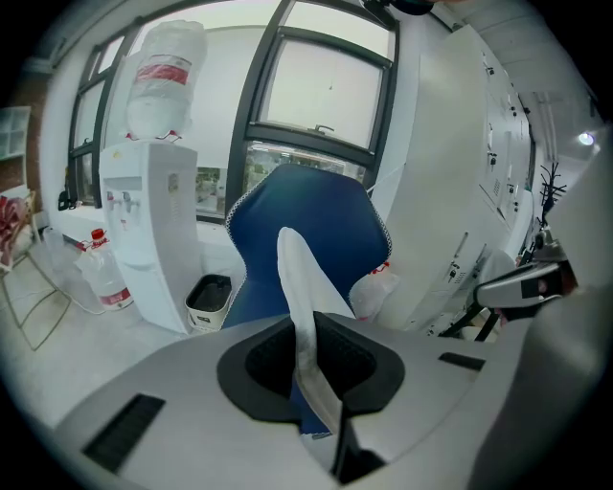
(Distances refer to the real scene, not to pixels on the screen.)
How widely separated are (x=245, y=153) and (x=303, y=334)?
1103mm

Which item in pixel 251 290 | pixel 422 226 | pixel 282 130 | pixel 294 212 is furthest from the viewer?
pixel 282 130

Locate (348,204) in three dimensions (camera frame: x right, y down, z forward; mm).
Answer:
(127, -111, 421)

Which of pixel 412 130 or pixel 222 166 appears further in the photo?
pixel 222 166

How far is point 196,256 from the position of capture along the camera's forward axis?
26.03 inches

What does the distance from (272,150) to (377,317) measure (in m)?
1.271

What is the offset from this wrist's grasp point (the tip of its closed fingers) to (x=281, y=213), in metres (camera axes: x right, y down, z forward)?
(-0.076, -0.129, 0.285)

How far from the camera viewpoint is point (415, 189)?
0.619 metres

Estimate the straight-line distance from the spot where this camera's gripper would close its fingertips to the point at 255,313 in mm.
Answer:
345

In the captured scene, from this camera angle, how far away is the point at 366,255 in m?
0.421

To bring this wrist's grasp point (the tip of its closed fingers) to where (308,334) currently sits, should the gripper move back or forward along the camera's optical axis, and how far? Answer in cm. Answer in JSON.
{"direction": "back", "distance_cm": 2.1}

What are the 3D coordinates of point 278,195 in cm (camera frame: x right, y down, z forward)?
(-7.7, -12.7, 39.2)

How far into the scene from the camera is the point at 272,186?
0.391m

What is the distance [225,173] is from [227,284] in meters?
0.772

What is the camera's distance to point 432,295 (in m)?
0.505

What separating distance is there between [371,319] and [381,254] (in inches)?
19.45

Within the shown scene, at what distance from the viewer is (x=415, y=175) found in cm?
61.8

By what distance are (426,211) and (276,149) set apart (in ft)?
3.246

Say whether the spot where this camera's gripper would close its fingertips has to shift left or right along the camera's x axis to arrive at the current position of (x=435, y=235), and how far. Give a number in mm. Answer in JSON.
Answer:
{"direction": "right", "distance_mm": 536}

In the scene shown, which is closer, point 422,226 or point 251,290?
point 251,290

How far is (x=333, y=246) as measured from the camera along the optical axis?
0.423 m

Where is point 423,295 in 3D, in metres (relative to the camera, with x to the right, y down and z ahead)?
(0.502, 0.231, 0.499)

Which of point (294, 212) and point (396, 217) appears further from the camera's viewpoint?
point (396, 217)

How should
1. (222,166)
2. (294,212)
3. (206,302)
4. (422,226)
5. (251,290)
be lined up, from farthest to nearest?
1. (222,166)
2. (206,302)
3. (422,226)
4. (251,290)
5. (294,212)

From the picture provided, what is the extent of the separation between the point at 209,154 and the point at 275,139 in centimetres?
49.2

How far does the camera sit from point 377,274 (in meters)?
0.655

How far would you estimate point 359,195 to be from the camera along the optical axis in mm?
432
